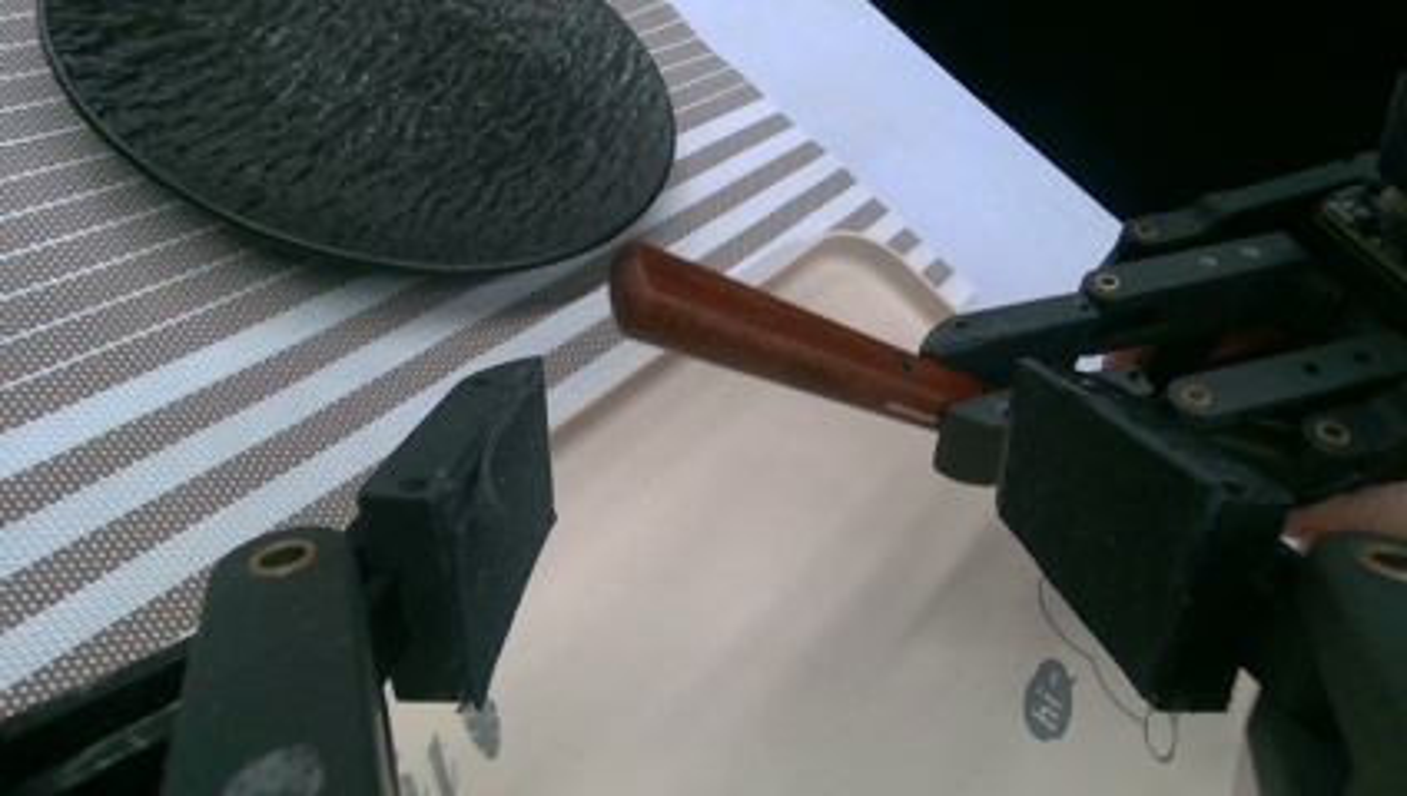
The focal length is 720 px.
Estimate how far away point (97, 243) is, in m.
0.207
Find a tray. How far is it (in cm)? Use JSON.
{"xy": [784, 638], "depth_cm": 22.4}
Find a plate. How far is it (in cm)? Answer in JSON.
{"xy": [426, 137], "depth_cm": 26.3}
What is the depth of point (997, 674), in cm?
24.7
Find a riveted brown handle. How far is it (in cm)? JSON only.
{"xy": [691, 310], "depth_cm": 11.6}
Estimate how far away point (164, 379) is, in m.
0.196
